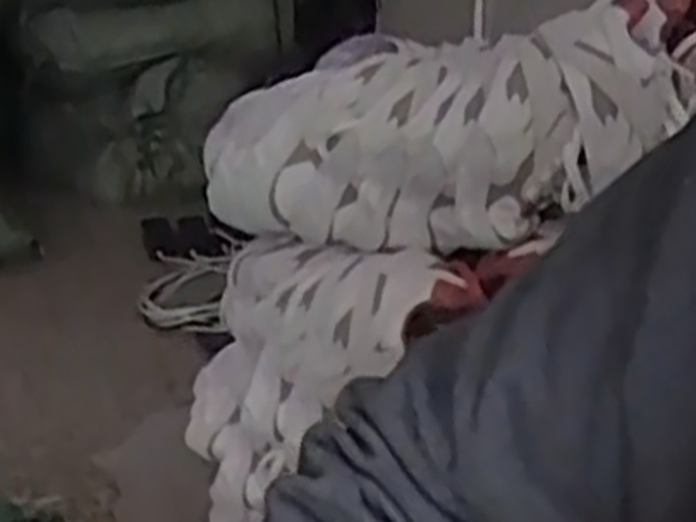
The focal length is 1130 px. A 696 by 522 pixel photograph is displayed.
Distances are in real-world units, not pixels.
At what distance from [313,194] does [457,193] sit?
4.44 inches

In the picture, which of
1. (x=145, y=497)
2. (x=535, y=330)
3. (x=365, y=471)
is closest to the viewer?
(x=535, y=330)

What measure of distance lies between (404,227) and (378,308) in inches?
2.64

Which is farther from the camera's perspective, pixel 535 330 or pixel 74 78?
pixel 74 78

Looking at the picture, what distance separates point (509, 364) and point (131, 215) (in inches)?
41.95

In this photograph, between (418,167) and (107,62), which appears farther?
(107,62)

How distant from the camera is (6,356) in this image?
4.159 feet

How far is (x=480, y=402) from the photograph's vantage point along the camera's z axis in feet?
1.119

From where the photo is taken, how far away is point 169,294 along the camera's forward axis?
1.331 m

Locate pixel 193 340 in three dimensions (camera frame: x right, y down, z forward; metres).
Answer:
(-0.177, 0.092, 1.282)

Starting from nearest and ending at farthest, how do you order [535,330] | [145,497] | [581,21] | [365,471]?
1. [535,330]
2. [365,471]
3. [581,21]
4. [145,497]

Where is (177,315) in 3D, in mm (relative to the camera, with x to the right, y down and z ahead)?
(-199, 63, 1306)

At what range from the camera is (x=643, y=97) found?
0.768 meters

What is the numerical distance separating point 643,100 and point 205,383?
464 millimetres

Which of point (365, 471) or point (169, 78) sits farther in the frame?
point (169, 78)

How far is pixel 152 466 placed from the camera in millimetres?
1127

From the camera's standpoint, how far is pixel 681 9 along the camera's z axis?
81.2cm

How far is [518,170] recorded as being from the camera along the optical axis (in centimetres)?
78.2

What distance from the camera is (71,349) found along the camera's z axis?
4.292 feet

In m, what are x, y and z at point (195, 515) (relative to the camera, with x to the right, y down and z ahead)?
(-0.155, 0.258, 1.125)

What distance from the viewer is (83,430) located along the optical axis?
1.261m

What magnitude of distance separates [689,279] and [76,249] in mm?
1110

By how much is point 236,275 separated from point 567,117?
0.315 metres
